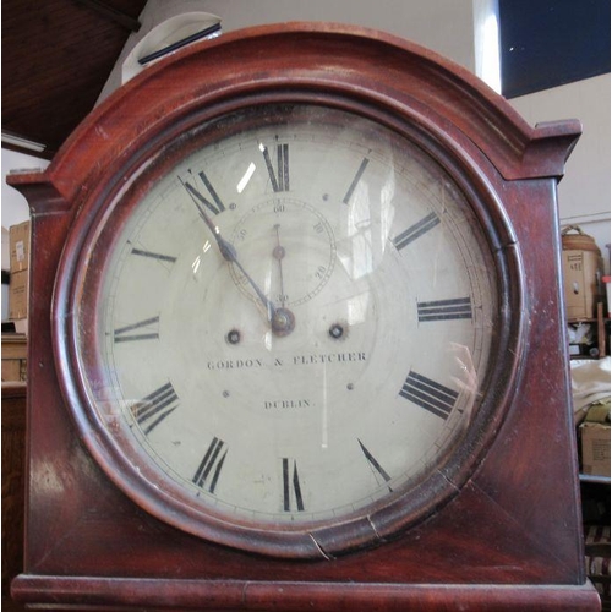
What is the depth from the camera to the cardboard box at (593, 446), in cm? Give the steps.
Edge pixels: (595, 422), (595, 476)
Real size across the line of sight ~ 15.5 cm
Apparent size = 476 - 422 = 54 px
Focal length ~ 630 px
Distance from the camera = focal length * real size / apparent size = 630 * 15.5 / 54 = 180.8 cm
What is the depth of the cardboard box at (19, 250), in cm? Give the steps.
Edge pixels: (19, 223), (19, 271)
Real size across the line of sight ~ 14.6 cm
Apparent size = 271 - 223 = 48 px
Distance from the camera = focal length * real size / apparent size = 630 * 14.6 / 48 = 191.6 cm
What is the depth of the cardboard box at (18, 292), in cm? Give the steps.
Edge pixels: (18, 271), (18, 320)
Real size across the line of sight ~ 15.8 cm
Apparent size = 320 - 271 = 49 px
Distance from the camera = focal length * real size / apparent size = 630 * 15.8 / 49 = 203.1 cm
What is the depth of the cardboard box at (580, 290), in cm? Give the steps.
Edge pixels: (578, 249), (582, 321)
Real size across the line of sight ~ 34.3 cm
Apparent size = sqrt((582 - 578)**2 + (321 - 249)**2) = 72 px
Distance from the camera = focal length * real size / apparent size = 630 * 34.3 / 72 = 300.1 cm
